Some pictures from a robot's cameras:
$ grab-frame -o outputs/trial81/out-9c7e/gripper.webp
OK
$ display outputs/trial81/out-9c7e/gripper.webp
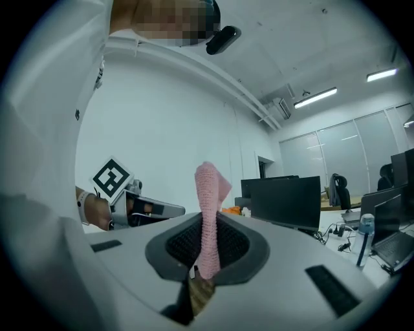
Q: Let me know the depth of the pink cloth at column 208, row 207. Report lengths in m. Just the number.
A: 0.10
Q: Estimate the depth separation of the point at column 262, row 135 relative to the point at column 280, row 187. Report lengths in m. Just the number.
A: 2.22
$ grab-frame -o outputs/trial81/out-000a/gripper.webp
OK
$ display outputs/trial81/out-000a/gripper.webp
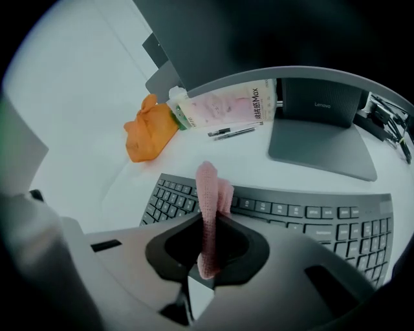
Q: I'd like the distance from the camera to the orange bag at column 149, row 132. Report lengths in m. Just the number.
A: 0.31
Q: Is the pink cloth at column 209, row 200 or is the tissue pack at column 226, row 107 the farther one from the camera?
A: tissue pack
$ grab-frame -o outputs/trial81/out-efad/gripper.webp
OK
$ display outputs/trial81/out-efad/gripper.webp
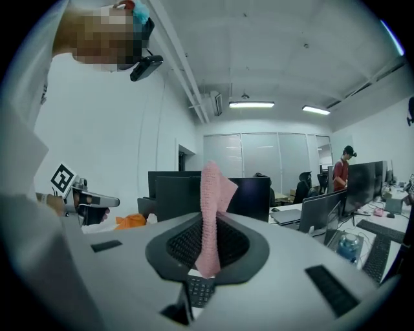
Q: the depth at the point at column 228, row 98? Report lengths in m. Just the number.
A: 2.81
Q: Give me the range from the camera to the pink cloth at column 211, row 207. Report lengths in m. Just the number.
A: 0.10
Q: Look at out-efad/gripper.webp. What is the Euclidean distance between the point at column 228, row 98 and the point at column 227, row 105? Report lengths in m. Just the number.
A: 0.24
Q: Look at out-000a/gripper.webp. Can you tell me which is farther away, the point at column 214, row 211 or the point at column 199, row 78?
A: point at column 199, row 78
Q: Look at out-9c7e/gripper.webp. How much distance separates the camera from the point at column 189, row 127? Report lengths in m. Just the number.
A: 1.33
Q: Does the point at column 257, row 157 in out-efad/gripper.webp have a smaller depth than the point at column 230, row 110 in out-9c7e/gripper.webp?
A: no
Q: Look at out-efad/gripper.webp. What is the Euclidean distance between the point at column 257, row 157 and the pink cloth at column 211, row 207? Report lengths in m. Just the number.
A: 3.02
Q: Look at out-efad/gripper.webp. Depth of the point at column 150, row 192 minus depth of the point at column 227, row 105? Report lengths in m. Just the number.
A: -2.16
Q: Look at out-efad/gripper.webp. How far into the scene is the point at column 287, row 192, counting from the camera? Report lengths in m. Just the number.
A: 2.47
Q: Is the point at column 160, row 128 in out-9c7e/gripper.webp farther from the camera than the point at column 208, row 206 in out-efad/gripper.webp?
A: yes
